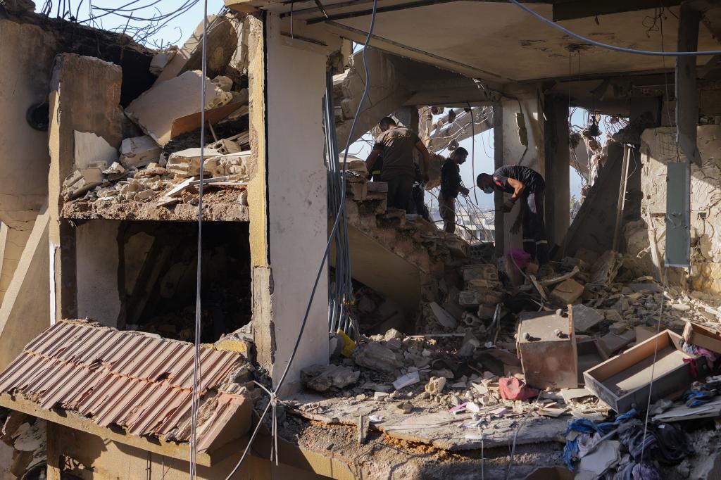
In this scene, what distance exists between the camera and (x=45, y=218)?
26.6ft

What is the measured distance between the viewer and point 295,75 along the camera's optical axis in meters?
5.65

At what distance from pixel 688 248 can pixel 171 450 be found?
441 cm

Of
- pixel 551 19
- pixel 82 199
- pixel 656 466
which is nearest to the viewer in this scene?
pixel 656 466

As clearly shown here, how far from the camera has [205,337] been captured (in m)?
9.14

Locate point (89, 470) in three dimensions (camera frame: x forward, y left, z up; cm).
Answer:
(686, 296, -252)

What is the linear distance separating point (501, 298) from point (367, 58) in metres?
4.96

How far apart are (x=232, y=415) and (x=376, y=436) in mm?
1142

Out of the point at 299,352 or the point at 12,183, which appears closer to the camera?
the point at 299,352

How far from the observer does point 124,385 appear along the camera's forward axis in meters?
5.94

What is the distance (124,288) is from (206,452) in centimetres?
399

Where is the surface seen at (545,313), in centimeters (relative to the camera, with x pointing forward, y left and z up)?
(605, -178, -71)

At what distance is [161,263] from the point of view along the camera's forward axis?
8883mm

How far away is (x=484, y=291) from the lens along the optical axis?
7859 mm

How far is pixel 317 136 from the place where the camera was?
585 centimetres

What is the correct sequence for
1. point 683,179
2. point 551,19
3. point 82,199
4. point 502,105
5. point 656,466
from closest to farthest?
point 656,466
point 683,179
point 551,19
point 82,199
point 502,105

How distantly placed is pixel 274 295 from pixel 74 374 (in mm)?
2486

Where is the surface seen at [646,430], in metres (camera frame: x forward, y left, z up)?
(4.14, -1.89, -1.26)

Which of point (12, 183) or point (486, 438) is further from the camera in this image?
point (12, 183)

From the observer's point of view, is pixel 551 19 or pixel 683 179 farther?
pixel 551 19

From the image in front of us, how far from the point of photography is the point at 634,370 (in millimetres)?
5070

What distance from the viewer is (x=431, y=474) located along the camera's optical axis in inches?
173

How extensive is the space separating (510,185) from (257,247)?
4.96 metres
